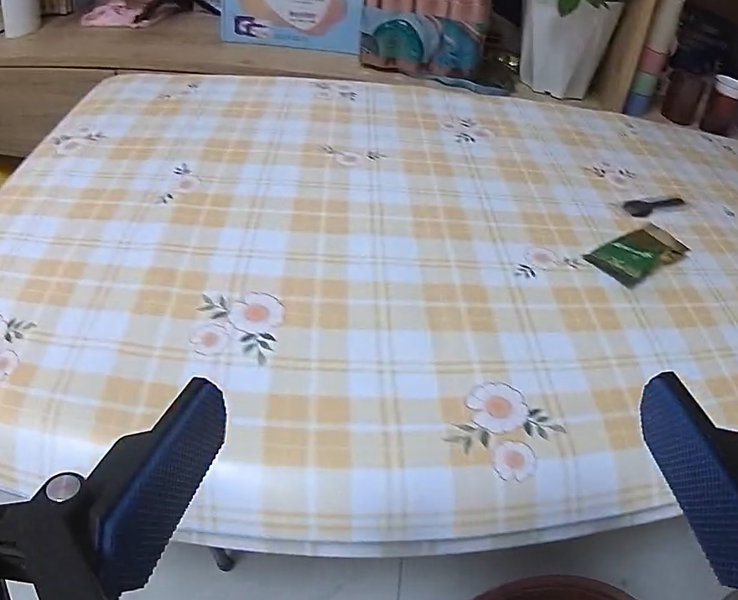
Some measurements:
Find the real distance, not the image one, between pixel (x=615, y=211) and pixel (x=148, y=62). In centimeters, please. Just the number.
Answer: 79.5
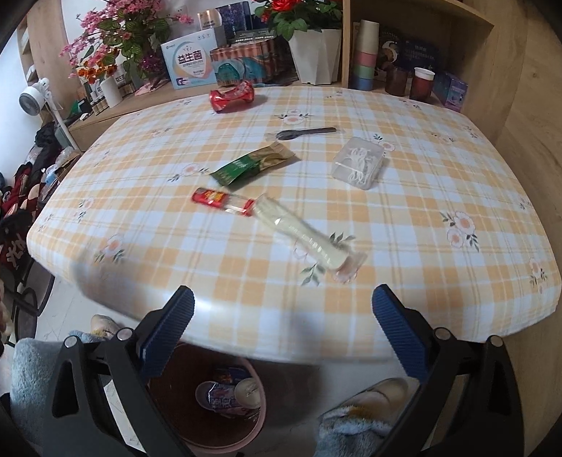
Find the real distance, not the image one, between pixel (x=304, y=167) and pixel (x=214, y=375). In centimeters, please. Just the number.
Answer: 58.3
